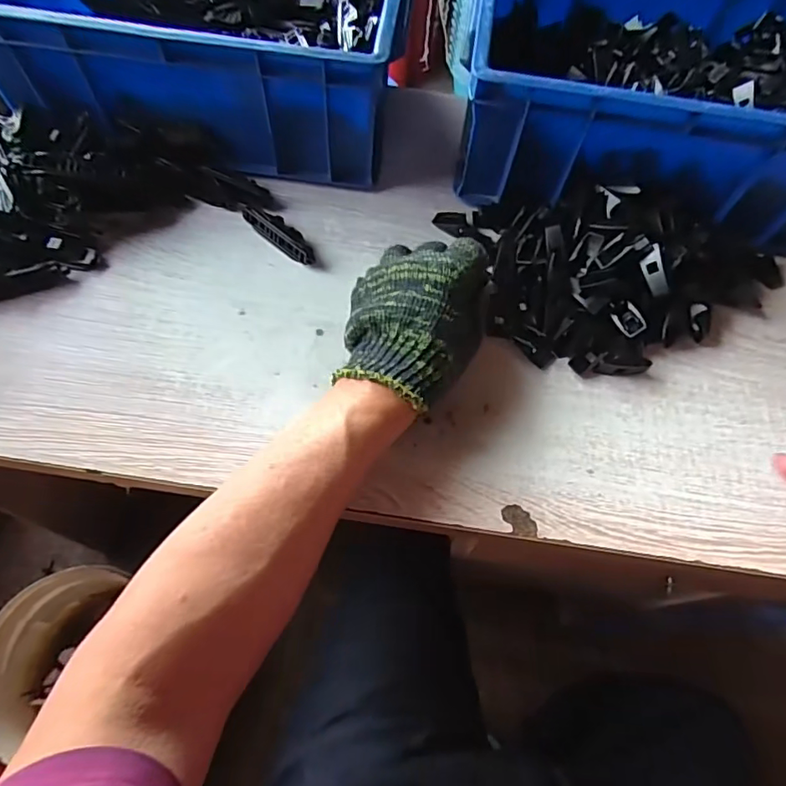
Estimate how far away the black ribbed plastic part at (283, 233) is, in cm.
46.0
